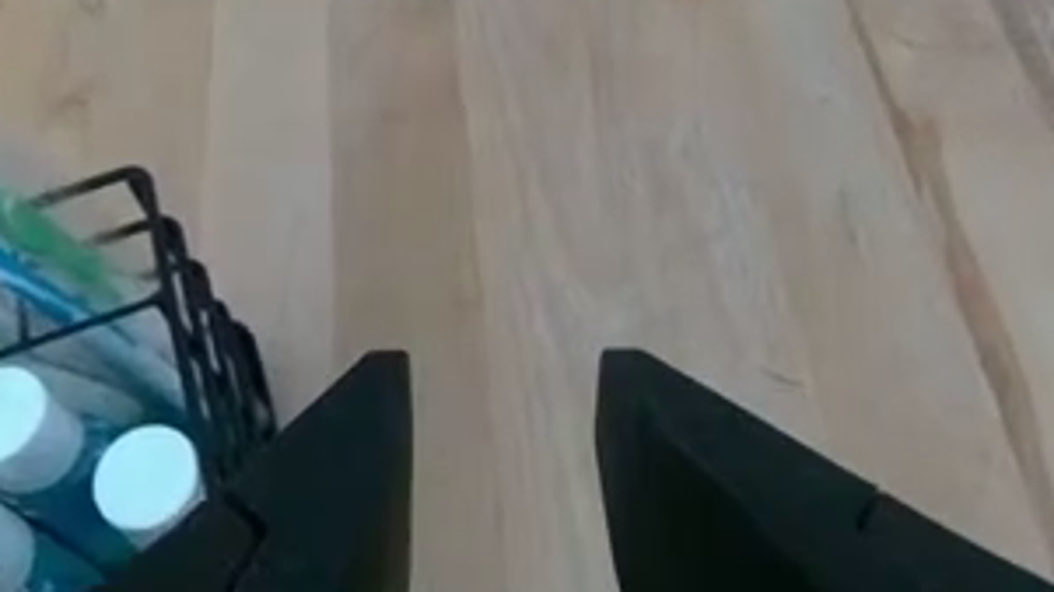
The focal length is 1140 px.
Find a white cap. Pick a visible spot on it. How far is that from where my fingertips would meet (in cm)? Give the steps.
Where the fingertips would meet: pixel (496, 388), depth ≈ 11.0 cm
White cap: pixel (145, 474), depth ≈ 23.2 cm
Forward = object depth − fingertip depth = 23.2 − 11.0 = 12.2 cm
Right of the fingertips ≈ -6.0 cm
Down from the fingertips ≈ 3.9 cm
Straight-line distance = √(forward² + right² + down²) = √(12.2² + (-6.0)² + 3.9²) = 14.1 cm
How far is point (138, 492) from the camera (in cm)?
23.0
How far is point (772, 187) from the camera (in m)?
0.36
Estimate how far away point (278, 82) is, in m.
0.42
